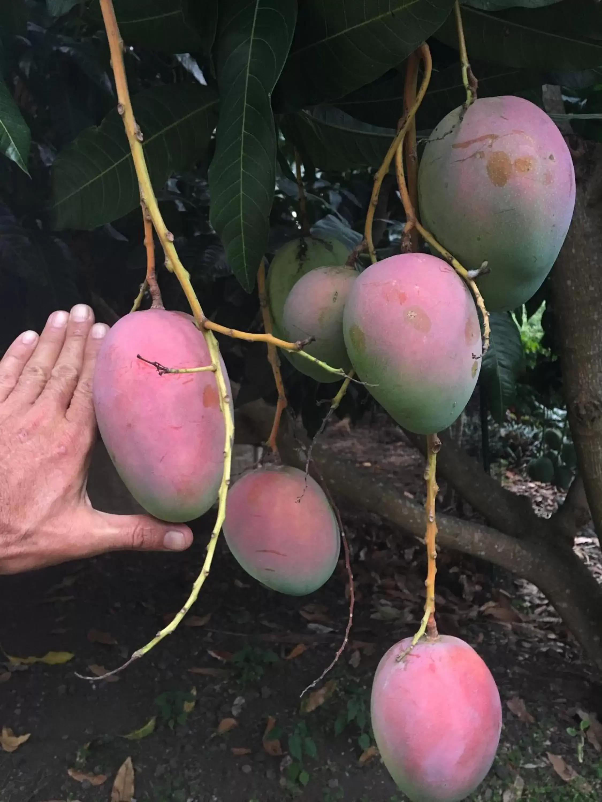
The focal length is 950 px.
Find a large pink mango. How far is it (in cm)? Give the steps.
Pixel: (498, 195)
Opposite edges: (486, 99), (514, 307)
Size in pixels = √((514 − 486)² + (307 − 99)²) = 210 px
Actual size ≈ 13.5 cm
Distance from the camera = focal length × actual size ÷ size in pixels = 950 × 13.5 ÷ 210 = 61.1 cm
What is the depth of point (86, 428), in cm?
71.0
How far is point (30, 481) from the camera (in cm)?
70.3
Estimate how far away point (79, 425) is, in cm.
70.8
